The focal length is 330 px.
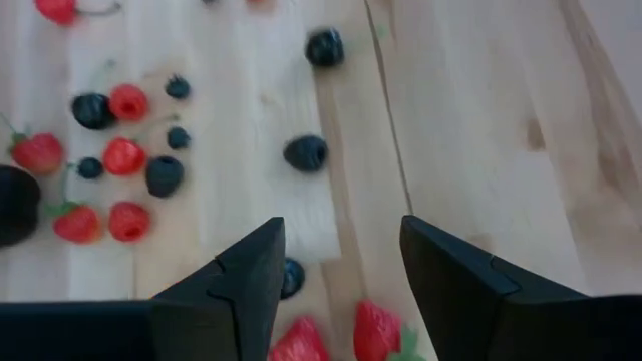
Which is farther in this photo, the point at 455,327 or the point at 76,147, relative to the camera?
the point at 76,147

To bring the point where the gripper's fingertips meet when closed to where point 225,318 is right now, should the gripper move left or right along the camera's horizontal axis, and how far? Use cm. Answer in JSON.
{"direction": "left", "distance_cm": 2.6}

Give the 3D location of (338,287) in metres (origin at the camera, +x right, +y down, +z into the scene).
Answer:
(0.011, 0.063, 0.191)

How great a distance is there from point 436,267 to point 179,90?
0.196 m

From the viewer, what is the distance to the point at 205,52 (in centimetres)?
22.7

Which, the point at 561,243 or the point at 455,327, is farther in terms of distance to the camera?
the point at 561,243

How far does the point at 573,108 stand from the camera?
0.638 feet

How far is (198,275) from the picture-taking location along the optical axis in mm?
68

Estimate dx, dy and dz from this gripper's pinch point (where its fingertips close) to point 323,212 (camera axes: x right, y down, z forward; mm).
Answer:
(-8, 1, 91)

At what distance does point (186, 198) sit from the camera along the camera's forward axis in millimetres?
210

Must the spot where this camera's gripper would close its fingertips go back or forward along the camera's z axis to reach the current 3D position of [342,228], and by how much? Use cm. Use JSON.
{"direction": "forward", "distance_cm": 8.8}

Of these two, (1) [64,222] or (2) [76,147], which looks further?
(2) [76,147]

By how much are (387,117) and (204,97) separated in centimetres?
12.3

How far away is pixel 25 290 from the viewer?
0.212 metres

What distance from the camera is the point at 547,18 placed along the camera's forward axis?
8.11 inches

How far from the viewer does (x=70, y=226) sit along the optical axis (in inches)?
7.89

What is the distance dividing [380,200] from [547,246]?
9.6cm

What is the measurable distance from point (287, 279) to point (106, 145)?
155 millimetres

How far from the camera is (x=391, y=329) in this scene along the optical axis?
0.528 ft

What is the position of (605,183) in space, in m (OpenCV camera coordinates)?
(0.164, 0.002, 0.185)

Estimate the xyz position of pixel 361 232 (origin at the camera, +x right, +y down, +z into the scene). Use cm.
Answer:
(2.5, 3.1, 19.5)

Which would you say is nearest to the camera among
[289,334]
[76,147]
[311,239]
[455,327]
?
[455,327]

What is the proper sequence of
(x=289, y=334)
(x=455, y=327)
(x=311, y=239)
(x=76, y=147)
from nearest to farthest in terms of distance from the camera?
(x=455, y=327)
(x=289, y=334)
(x=311, y=239)
(x=76, y=147)

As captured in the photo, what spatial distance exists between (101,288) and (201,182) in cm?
9.3

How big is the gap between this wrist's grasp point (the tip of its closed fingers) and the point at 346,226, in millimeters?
89

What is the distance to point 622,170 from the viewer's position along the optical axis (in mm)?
185

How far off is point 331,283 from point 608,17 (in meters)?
0.237
